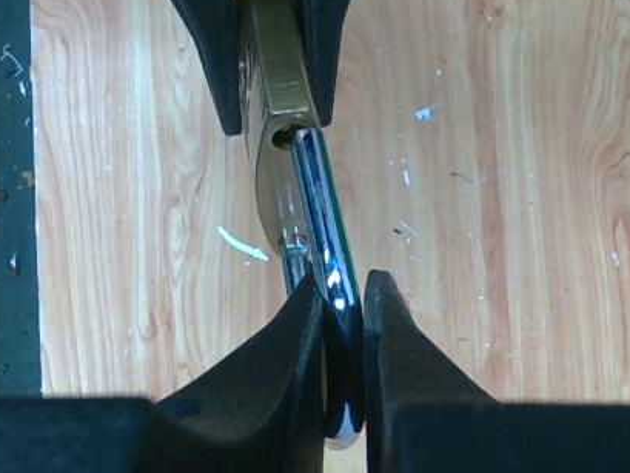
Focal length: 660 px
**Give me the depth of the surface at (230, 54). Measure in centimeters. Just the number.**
16.4

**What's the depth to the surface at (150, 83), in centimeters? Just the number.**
38.4

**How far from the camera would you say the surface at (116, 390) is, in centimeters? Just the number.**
38.2

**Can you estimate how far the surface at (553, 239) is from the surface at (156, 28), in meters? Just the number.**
0.275

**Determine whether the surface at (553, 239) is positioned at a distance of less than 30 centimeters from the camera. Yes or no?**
no

